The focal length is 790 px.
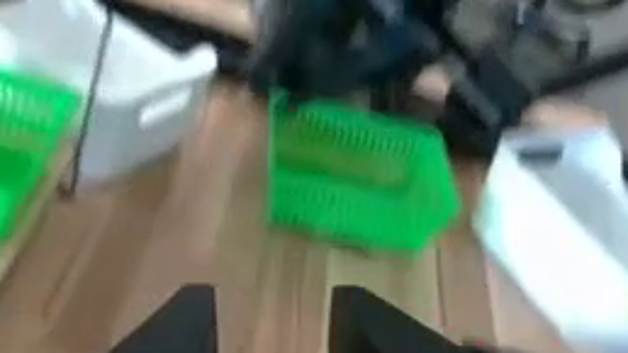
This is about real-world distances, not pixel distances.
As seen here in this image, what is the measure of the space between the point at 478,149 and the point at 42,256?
0.452 m

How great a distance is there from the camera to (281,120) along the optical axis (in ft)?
2.198

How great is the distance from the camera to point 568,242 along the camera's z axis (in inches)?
24.36

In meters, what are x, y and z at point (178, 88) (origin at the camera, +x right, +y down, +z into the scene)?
(-0.105, -0.067, 0.597)

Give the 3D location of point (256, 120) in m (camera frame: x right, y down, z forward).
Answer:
(-0.055, -0.051, 0.731)

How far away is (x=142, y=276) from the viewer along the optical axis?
529 millimetres

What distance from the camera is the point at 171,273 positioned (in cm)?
54.1

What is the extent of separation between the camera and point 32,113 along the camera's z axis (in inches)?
20.91

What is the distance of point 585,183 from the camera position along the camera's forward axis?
0.729m

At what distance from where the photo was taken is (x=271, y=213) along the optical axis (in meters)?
0.616

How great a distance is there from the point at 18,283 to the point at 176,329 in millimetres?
441

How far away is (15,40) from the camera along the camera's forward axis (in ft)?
1.876

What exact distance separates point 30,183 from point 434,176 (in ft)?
1.097

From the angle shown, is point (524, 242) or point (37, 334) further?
point (524, 242)

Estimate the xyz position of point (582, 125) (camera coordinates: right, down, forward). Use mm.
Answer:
(266, -51, 833)

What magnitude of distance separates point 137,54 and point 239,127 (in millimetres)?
115

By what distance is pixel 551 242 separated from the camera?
2.073 feet

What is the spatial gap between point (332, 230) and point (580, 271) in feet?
0.609

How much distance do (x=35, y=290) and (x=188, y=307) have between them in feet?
1.413
